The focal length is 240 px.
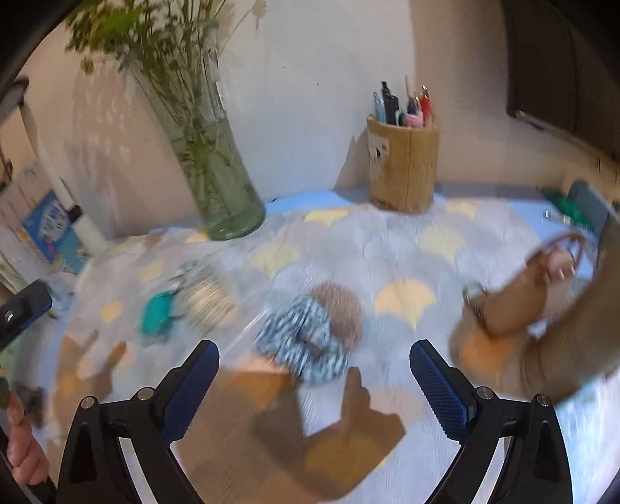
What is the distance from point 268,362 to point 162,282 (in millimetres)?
197

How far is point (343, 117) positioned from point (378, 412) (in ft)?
1.13

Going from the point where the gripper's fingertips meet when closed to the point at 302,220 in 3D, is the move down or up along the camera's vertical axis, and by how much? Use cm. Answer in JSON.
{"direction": "up", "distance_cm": 10.7}

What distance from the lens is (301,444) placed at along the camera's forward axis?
0.483ft

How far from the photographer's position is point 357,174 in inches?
13.73

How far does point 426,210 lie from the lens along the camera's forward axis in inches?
11.26

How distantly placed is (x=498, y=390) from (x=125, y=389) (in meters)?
0.37

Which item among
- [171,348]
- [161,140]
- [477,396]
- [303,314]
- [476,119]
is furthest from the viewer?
[161,140]

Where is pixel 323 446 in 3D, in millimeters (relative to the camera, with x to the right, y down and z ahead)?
(9, 129, 144)

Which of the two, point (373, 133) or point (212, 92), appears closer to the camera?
point (212, 92)

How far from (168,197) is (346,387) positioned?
403 mm

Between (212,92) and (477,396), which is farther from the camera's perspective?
(212,92)

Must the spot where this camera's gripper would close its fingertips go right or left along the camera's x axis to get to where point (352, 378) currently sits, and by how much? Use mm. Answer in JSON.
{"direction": "right", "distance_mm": 31}

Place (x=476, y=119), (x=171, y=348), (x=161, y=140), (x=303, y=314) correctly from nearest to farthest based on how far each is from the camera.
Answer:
(x=303, y=314)
(x=171, y=348)
(x=476, y=119)
(x=161, y=140)

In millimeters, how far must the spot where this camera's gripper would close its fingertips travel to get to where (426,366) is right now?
63

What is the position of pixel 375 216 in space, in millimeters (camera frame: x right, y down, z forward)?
(81, -72, 291)

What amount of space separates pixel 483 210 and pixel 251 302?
1.094 feet

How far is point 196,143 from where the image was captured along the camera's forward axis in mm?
239

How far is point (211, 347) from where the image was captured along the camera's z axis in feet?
0.33

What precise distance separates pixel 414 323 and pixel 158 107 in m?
0.36

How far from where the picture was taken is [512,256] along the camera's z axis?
0.22m

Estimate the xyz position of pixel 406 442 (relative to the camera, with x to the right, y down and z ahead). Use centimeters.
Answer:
(7.0, 12.5, 13.5)

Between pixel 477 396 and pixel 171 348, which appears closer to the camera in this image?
pixel 477 396

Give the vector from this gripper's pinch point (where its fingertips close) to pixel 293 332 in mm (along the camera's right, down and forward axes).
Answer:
(-15, 8, 49)

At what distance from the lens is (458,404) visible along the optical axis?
0.197 feet

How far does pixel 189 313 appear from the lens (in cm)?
19.1

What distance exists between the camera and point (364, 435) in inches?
5.71
